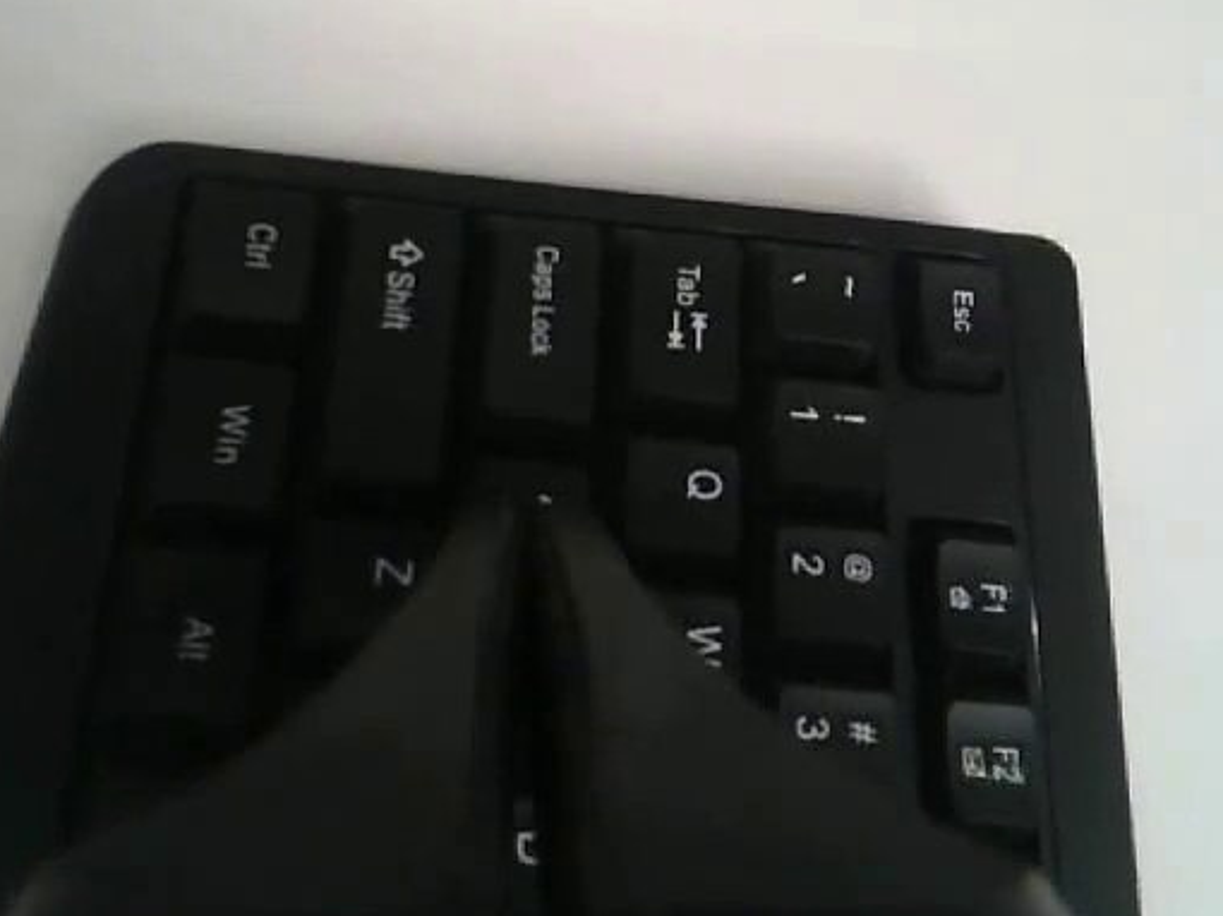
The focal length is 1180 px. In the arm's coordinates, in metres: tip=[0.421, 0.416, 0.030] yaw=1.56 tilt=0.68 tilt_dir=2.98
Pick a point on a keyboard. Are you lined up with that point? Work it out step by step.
Keyboard: pixel (818, 416)
Spot straight below the gripper: (477, 660)
Offset right in the image ≈ 0.041 m
Offset up in the image ≈ 0.031 m
Image right, in the arm's axes = (cos(yaw), sin(yaw)) = (cos(1.56), sin(1.56)) = (0.011, 1.000)
Image up, in the arm's axes = (-sin(yaw), cos(yaw)) = (-1.000, 0.011)
Move = offset right × image right + offset up × image up = 0.041 × (0.011, 1.000) + 0.031 × (-1.000, 0.011) = (-0.031, 0.041) m
Goal = tip + move = (0.421, 0.416) + (-0.031, 0.041) = (0.390, 0.457) m
Distance to move = √((-0.031)² + 0.041²) = 0.051 m
Lined up (within 0.02 m)? 0.051 ≥ 0.02, so no
